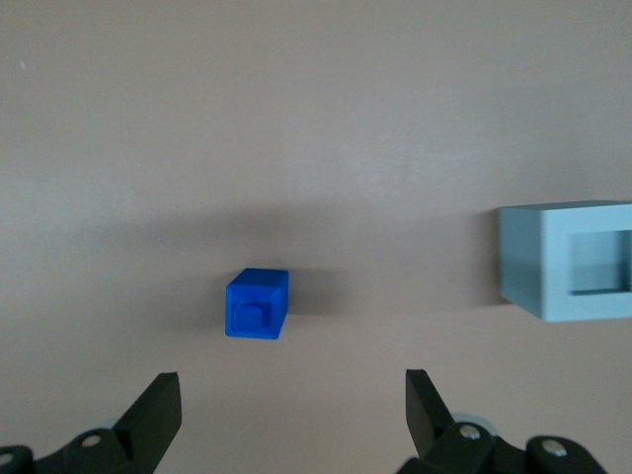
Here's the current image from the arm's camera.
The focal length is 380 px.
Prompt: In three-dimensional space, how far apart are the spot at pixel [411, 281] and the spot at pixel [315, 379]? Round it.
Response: 14 cm

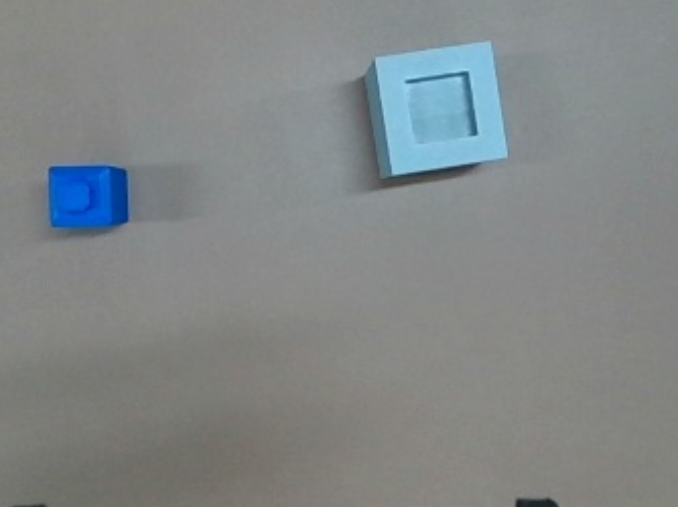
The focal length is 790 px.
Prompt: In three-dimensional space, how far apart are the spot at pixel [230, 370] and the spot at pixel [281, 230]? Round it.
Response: 13 cm

